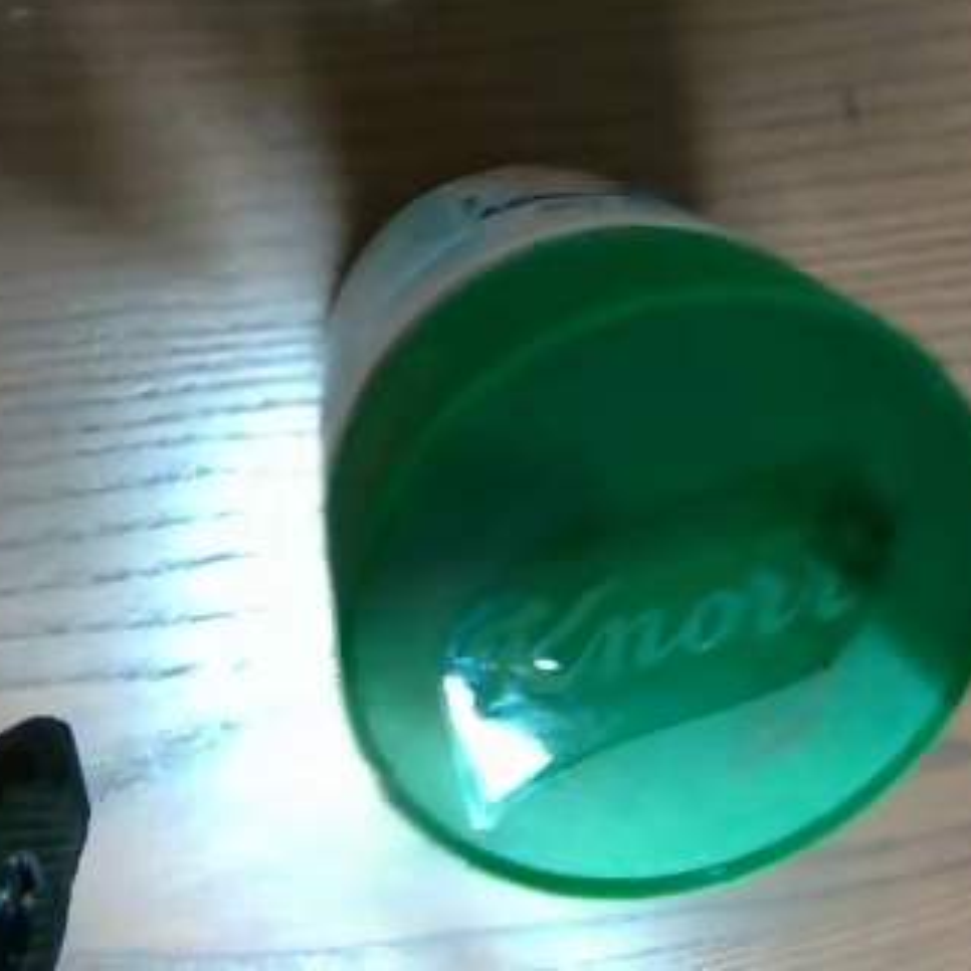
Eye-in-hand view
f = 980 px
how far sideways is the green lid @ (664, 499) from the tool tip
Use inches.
0.5 to the right

